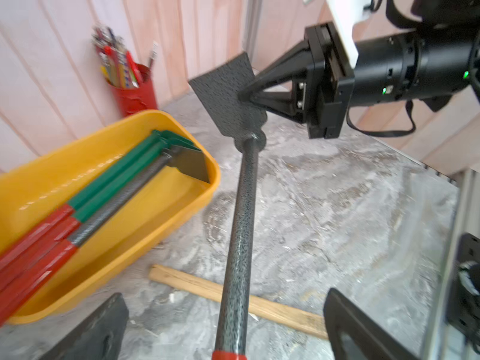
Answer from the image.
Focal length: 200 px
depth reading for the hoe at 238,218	173 millimeters
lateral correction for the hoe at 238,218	right
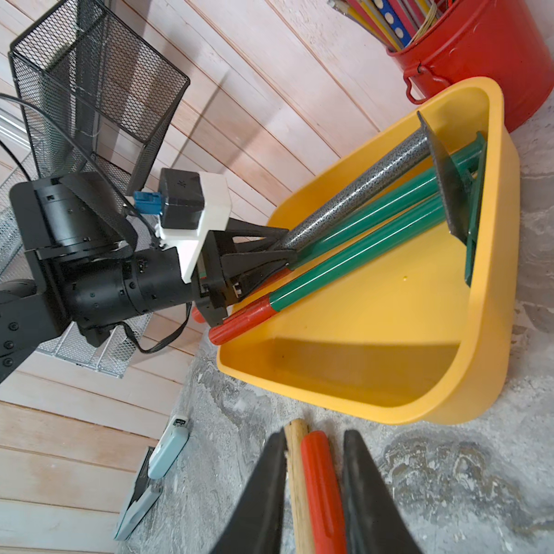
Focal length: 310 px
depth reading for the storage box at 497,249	172 millimeters
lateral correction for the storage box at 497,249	right
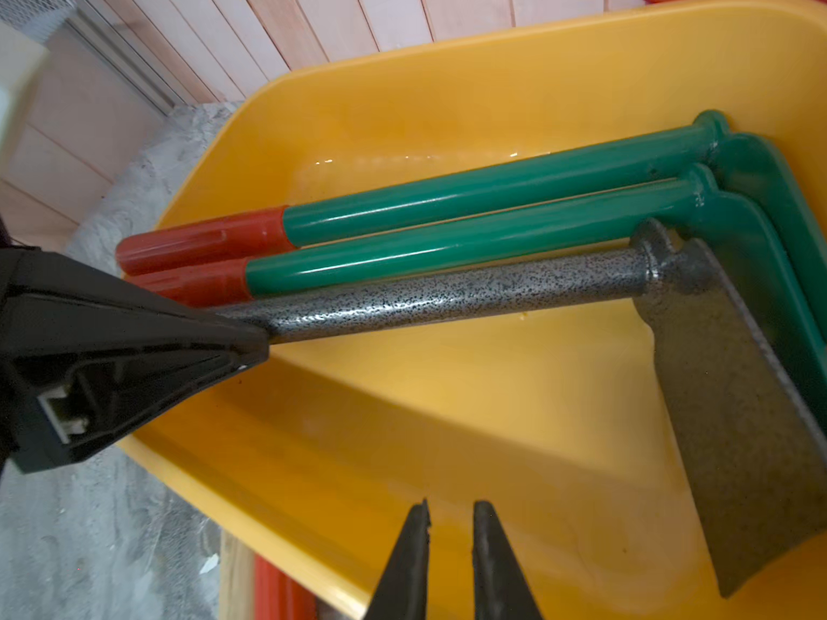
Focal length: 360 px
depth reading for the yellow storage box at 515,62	208 millimeters
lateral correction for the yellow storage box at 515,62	right
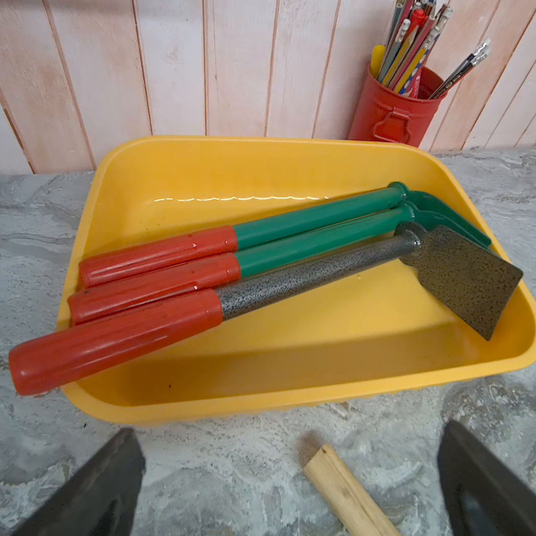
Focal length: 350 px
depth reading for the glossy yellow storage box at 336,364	295 millimeters
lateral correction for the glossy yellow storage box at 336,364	right
